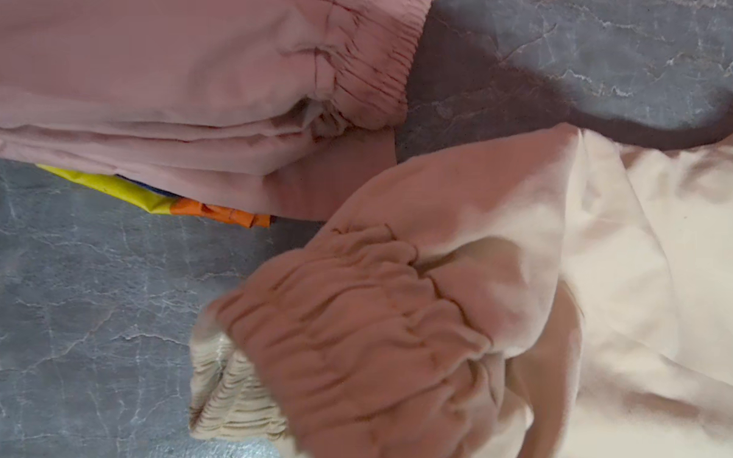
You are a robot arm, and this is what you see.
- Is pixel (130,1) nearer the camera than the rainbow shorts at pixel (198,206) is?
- yes
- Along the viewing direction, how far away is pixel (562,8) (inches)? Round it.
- Roughly 10 in.
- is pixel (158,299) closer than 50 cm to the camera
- yes
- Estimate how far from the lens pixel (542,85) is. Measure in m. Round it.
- That's 0.25 m.
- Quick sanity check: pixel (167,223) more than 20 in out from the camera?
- no
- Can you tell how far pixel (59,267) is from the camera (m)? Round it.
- Roughly 0.25 m from the viewpoint.
